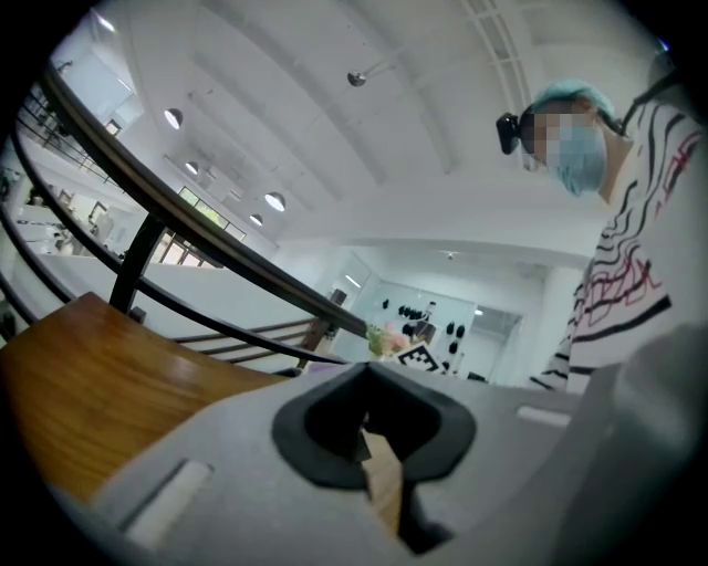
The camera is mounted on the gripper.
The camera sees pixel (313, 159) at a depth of 12.7 ft.
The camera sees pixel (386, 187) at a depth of 11.8 ft.
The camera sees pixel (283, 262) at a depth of 18.5 ft.
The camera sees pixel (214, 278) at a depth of 5.3 ft.
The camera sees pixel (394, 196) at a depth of 10.4 ft.
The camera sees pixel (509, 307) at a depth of 9.6 ft.
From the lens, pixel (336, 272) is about 13.6 ft away.
